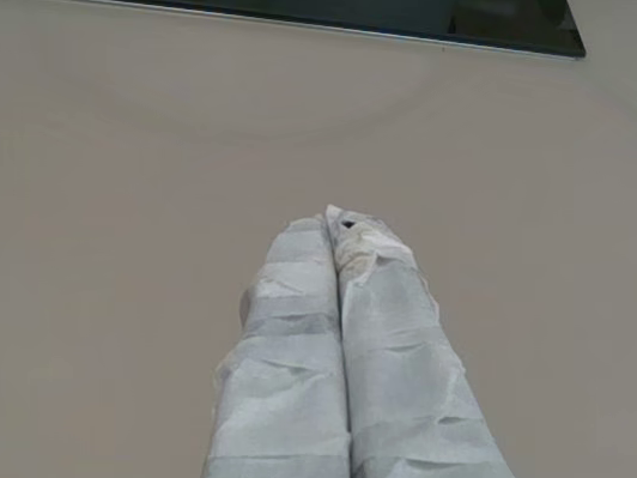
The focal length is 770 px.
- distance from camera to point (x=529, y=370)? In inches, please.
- Relative to the camera, point (x=529, y=370) sits at a depth of 11.5 in.
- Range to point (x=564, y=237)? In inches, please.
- The camera sees point (x=564, y=237) at a depth of 13.3 in.
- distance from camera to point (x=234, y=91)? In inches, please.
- Looking through the camera, point (x=234, y=91) is about 14.9 in away.
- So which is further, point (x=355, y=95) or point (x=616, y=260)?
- Checking point (x=355, y=95) against point (x=616, y=260), the farther from the camera turns out to be point (x=355, y=95).
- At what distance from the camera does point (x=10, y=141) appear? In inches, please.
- From the lens, point (x=10, y=141) is about 13.3 in away.
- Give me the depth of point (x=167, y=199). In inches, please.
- The range from the camera to point (x=167, y=199) is 12.9 in.
